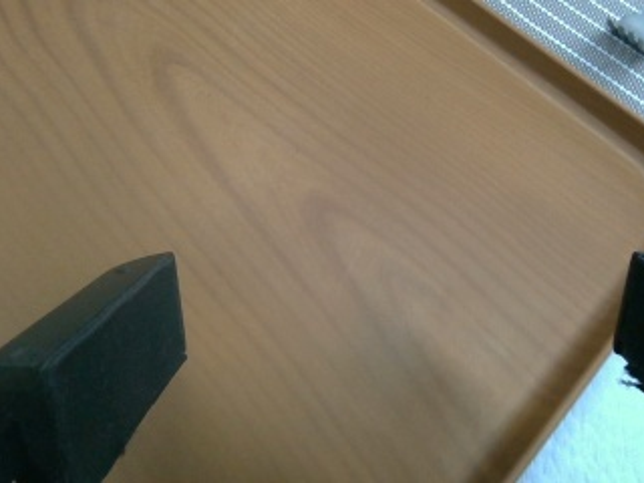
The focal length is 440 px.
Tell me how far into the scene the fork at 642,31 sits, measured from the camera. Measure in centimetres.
Around 20.2 cm
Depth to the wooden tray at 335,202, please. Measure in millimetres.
Around 169 mm
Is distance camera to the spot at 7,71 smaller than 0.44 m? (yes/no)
Yes
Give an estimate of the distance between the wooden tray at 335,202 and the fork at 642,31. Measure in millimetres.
Around 180 mm
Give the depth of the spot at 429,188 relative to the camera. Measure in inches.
Around 6.7 in
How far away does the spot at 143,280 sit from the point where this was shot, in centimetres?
Around 7.9 cm
